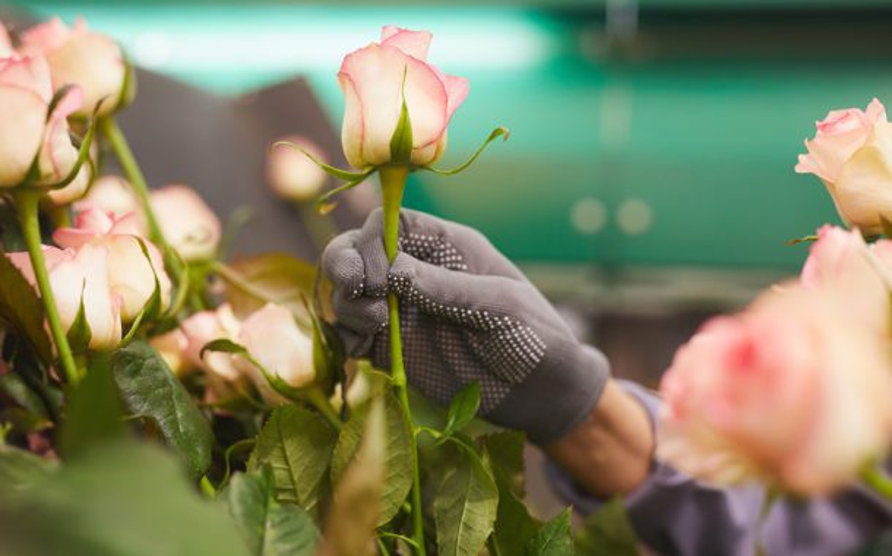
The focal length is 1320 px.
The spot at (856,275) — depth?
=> 420 mm
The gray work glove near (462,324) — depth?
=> 602 mm
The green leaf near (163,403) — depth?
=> 538 mm
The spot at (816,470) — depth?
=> 369 mm
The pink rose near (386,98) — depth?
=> 507 mm
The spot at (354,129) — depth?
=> 514 mm
